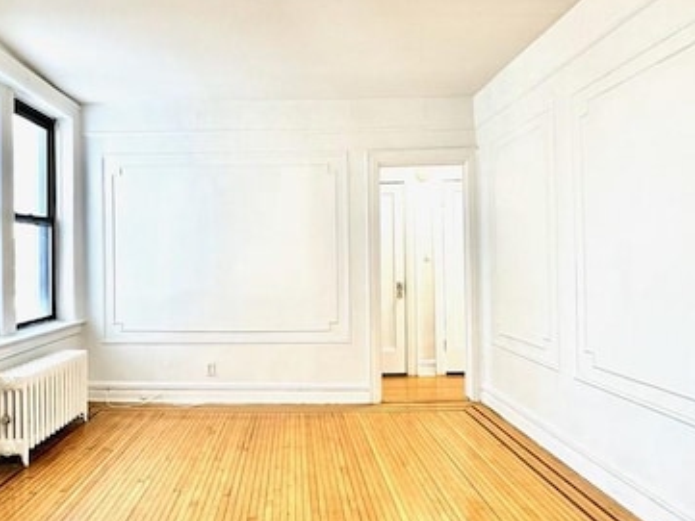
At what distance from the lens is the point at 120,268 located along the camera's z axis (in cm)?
491

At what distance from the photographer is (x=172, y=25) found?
3.31 metres

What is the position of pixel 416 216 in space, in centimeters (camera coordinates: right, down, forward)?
(73, -49, 649)

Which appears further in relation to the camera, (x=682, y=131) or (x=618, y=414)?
(x=618, y=414)

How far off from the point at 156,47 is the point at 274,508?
2870 millimetres

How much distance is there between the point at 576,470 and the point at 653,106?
2.02m

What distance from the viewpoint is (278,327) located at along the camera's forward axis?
502cm

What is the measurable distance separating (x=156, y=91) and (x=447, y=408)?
3557 millimetres

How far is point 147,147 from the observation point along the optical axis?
491cm

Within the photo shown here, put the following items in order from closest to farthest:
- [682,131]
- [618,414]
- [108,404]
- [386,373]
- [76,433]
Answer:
[682,131]
[618,414]
[76,433]
[108,404]
[386,373]

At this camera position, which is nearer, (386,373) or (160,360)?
(160,360)

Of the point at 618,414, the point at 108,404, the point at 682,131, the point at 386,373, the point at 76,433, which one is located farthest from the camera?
the point at 386,373

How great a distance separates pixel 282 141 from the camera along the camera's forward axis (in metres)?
4.99

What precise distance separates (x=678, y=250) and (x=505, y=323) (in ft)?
6.87

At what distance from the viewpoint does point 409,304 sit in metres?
6.52

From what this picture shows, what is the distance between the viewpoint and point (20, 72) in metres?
3.66

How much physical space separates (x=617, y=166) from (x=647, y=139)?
27cm

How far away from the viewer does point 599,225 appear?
3.24m

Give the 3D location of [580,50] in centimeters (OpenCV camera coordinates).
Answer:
(126, -116, 335)

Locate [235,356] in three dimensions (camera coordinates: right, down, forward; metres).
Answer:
(-1.00, 0.84, 4.99)

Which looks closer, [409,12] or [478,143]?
[409,12]

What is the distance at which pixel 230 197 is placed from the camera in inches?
195

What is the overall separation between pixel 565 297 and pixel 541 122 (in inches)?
44.9
